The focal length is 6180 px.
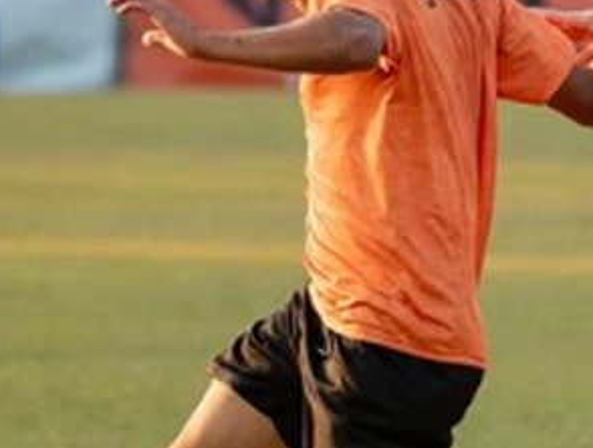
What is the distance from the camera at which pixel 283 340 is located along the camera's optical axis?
41.5ft

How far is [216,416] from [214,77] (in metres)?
43.6

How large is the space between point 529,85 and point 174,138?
115 feet

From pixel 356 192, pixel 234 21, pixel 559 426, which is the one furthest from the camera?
pixel 234 21

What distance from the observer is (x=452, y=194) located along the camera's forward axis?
1169 cm

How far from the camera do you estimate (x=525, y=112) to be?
55.2 meters

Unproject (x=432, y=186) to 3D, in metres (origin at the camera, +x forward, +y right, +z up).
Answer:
(11.64, 0.26, 0.07)

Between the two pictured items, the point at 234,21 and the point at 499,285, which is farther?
the point at 234,21

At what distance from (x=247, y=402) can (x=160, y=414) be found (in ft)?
31.1

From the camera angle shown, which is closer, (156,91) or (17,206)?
(17,206)

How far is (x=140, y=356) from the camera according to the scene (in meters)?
25.2

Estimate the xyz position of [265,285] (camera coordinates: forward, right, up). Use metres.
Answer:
(29.41, -0.15, -0.29)

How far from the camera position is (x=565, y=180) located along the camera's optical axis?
4101 cm

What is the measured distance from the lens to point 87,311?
28.0 meters

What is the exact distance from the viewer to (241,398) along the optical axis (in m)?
12.8

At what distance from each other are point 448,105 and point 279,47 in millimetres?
709

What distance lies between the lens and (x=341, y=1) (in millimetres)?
11374

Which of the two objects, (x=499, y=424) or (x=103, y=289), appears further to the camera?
(x=103, y=289)

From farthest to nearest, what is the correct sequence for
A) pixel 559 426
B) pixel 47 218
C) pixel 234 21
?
1. pixel 234 21
2. pixel 47 218
3. pixel 559 426

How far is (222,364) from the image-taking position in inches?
510

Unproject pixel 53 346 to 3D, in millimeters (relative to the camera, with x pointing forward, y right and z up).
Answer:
(25829, -1015, -509)

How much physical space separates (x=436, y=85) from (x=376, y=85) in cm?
12

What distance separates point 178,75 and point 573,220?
19.4 meters
